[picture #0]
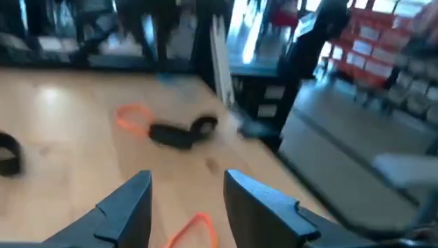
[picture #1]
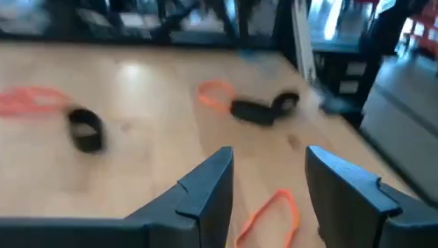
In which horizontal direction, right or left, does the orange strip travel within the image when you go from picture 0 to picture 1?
right
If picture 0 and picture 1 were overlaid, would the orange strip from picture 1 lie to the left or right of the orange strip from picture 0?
right
